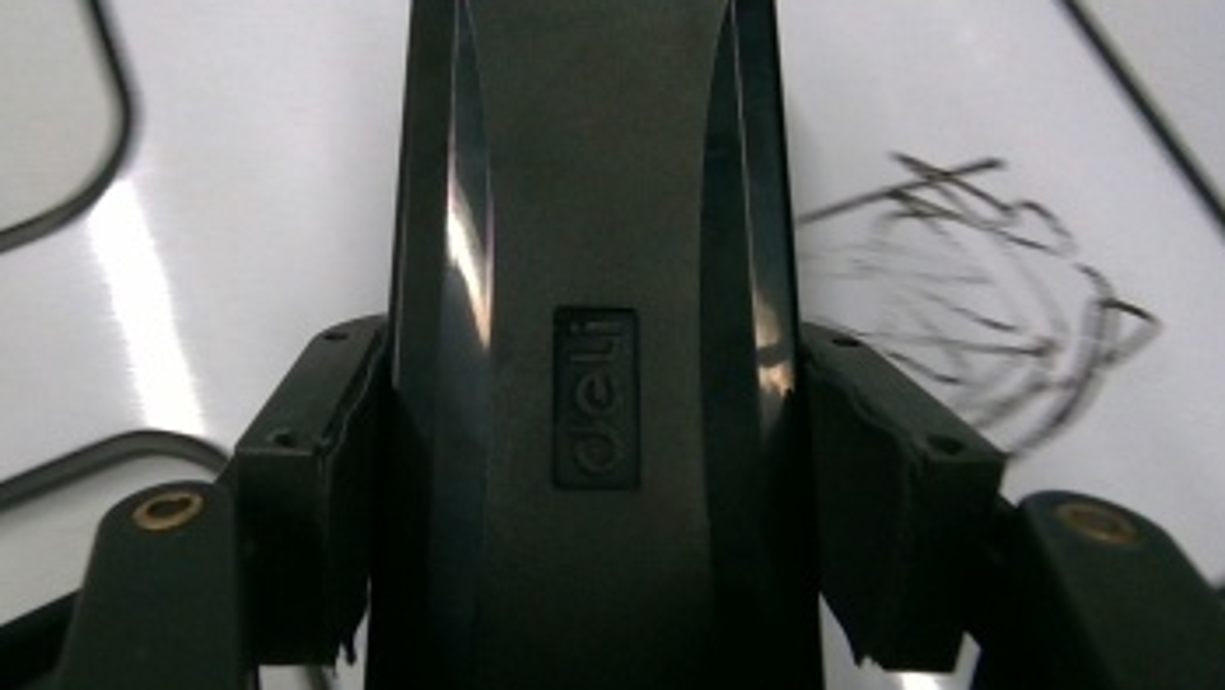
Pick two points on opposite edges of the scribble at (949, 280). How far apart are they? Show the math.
Actual span ≈ 4.6 cm
Edge pixels: (865, 197), (1081, 412)
Span in the image = √((1081 − 865)² + (412 − 197)²) = 305 px
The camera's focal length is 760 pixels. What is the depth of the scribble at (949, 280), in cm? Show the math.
Distance = focal length × actual span / span in the image = 760 × 4.6 / 305 = 11.5 cm
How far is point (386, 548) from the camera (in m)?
0.073
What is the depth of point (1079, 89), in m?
0.131
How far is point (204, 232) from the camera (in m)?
0.124
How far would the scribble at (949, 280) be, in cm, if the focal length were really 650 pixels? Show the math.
Distance = focal length × actual span / span in the image = 650 × 4.6 / 305 = 9.8 cm
